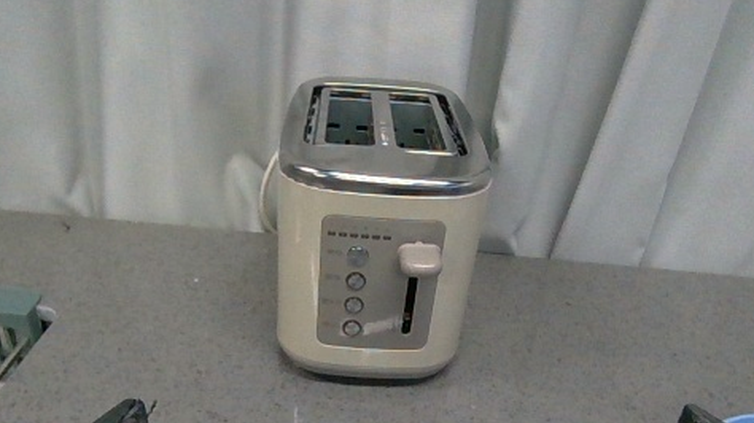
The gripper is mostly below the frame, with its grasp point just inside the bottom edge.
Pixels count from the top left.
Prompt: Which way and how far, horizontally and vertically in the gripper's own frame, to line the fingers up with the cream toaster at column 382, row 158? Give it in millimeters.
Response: right 16 millimeters / down 63 millimeters

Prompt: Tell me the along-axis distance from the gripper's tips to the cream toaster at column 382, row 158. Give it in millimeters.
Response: 350 millimeters

